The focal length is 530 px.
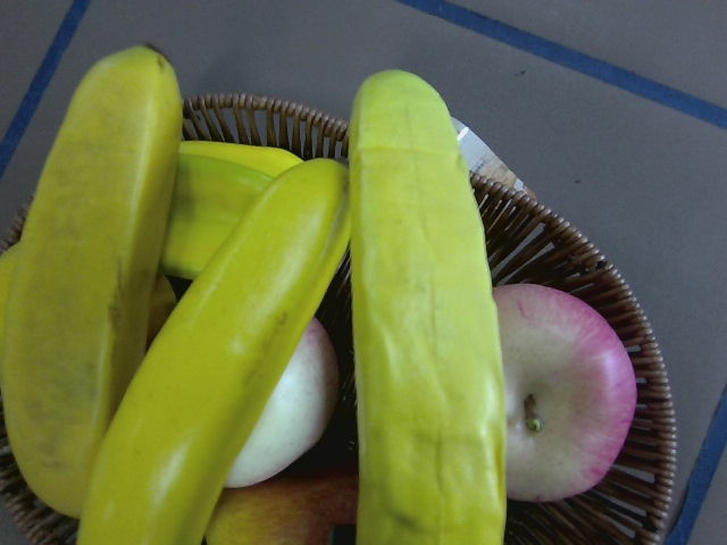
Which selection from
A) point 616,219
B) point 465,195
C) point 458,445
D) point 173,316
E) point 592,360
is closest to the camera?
point 458,445

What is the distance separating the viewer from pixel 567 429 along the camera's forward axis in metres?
0.183

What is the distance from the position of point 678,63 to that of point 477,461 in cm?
26.4

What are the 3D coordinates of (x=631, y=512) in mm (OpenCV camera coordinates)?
(112, 102, 221)

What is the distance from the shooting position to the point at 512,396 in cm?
19.0

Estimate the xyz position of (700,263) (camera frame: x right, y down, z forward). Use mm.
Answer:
(169, -3, 264)

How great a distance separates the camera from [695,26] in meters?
0.275

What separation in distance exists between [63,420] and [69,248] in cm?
5.5

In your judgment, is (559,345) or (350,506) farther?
(350,506)

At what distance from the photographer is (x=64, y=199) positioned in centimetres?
16.9

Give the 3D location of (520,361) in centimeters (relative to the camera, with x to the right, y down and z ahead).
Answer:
(5.5, 3.2, 18.6)

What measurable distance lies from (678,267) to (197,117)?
247mm

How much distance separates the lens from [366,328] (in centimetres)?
11.7

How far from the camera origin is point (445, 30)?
0.283 m

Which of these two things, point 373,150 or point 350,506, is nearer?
point 373,150

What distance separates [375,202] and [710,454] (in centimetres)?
23.7

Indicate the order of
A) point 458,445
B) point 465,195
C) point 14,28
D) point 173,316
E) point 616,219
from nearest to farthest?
point 458,445
point 465,195
point 173,316
point 616,219
point 14,28

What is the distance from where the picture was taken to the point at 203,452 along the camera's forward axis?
0.498ft

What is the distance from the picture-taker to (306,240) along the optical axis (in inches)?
6.34

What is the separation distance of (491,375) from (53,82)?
0.300 m

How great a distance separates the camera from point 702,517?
0.253m

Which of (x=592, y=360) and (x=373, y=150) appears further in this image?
(x=592, y=360)
